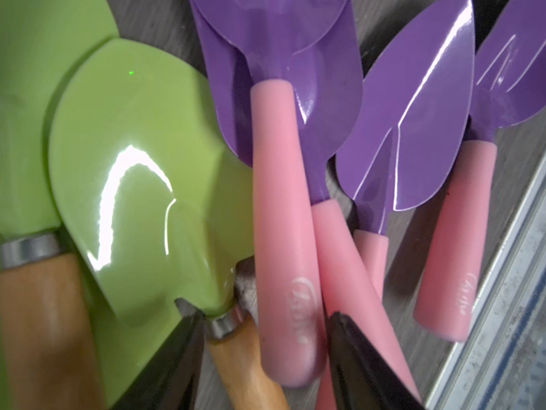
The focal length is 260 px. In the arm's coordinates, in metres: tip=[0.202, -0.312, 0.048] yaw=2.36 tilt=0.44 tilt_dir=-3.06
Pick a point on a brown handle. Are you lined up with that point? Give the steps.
Brown handle: at (244, 364)
Going straight down, the gripper lands at: (260, 331)
Offset right in the image: about -0.004 m
Offset up in the image: about -0.020 m
Image right, in the arm's axes = (cos(yaw), sin(yaw)) = (cos(2.36), sin(2.36)) = (-0.710, 0.704)
Image up, in the arm's axes = (-sin(yaw), cos(yaw)) = (-0.704, -0.710)
Move = offset right * image right + offset up * image up = -0.004 * (-0.710, 0.704) + (-0.020) * (-0.704, -0.710) = (0.017, 0.011) m
Goal = tip + move = (0.202, -0.312) + (0.017, 0.011) = (0.219, -0.301) m
Distance to move = sqrt(0.017^2 + 0.011^2) = 0.02025 m
Lined up (within 0.02 m)? 0.02025 >= 0.02, so no
